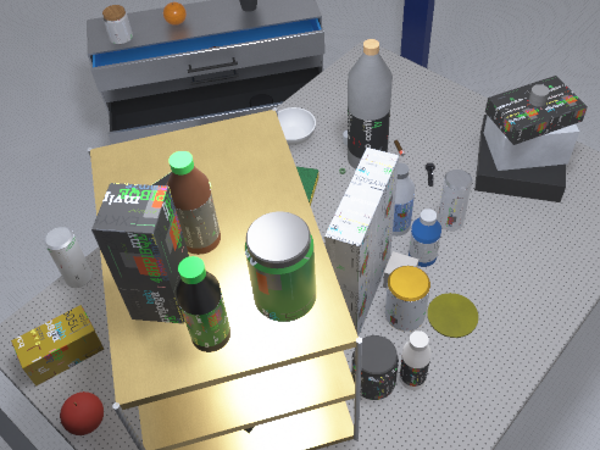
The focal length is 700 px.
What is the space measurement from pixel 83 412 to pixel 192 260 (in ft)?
1.604

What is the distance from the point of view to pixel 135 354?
910 mm

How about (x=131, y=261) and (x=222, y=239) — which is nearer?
(x=131, y=261)

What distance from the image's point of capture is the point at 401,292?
120.4cm

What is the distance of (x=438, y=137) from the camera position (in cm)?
158.2

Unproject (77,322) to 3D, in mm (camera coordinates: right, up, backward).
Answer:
(-393, -172, -1246)

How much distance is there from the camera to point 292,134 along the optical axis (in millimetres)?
1604

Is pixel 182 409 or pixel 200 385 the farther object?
pixel 182 409

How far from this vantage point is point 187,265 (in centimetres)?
80.3

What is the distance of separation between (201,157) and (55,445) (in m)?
1.265

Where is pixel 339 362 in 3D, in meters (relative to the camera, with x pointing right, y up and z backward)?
(0.060, -0.207, -1.060)

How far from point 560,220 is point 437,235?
30.2 cm

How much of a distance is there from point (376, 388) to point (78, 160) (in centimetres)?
189.8

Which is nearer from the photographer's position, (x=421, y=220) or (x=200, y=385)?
(x=200, y=385)

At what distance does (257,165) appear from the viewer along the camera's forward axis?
110.6 cm

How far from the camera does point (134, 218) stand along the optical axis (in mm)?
794

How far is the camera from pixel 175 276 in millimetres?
875
